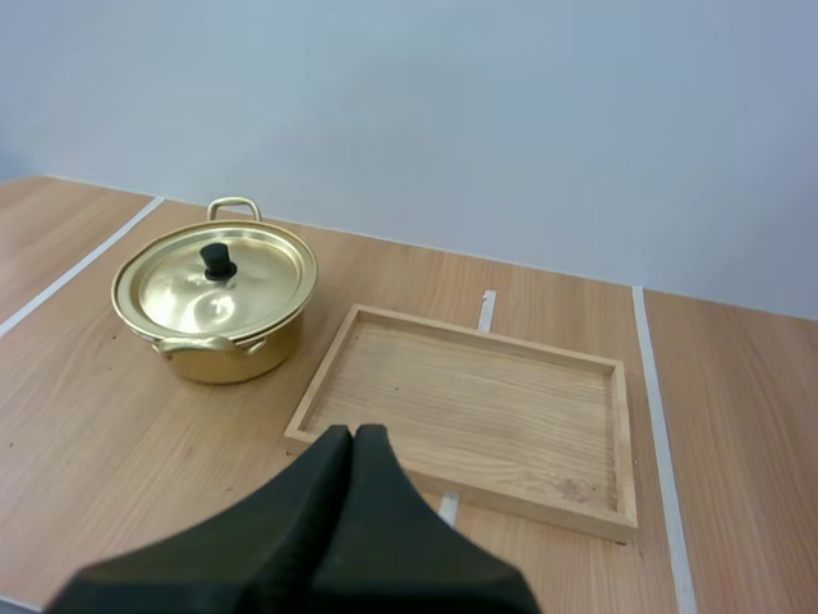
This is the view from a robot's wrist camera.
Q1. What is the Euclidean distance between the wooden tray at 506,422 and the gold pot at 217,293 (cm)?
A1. 26.4 cm

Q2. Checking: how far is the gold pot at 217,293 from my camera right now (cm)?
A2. 41.2 cm

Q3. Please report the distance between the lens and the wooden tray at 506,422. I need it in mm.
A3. 413 mm

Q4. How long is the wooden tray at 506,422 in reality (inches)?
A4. 10.3 in

